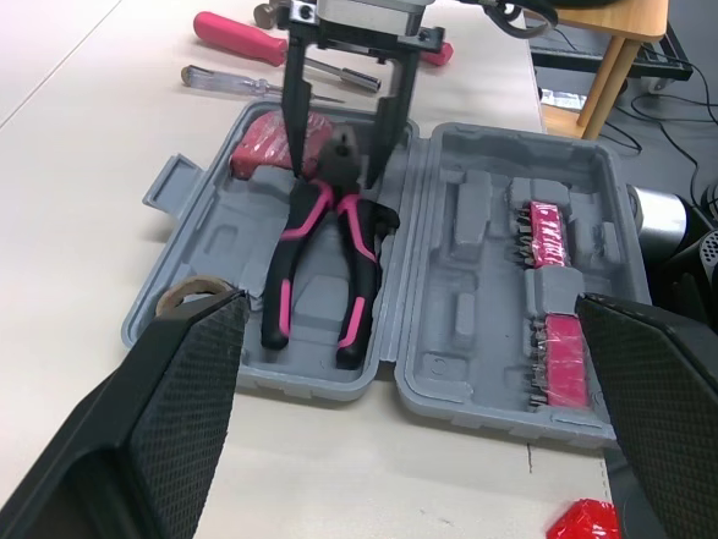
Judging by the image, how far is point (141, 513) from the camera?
6.1cm

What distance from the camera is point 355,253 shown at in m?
0.250

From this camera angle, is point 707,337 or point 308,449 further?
point 308,449

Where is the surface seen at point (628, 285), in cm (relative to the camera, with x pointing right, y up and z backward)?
(14.1, -0.8, -24.7)

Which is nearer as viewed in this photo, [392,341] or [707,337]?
[707,337]

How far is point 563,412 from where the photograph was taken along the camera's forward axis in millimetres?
196

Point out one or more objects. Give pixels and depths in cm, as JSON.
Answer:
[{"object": "screwdriver", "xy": [239, 82], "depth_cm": 36.3}]

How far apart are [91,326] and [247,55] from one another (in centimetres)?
26.3

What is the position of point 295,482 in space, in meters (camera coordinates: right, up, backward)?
(-0.025, -0.084, -0.191)

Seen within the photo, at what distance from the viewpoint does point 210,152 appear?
0.321 meters

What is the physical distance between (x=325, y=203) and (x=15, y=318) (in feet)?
0.541

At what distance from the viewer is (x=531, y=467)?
0.637ft

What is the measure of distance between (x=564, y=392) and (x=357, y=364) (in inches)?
3.57

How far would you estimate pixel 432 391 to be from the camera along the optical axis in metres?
0.200

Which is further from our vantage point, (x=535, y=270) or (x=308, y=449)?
(x=535, y=270)

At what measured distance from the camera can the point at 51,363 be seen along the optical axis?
221mm

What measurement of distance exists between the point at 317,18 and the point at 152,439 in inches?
8.42

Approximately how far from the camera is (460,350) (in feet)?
0.732
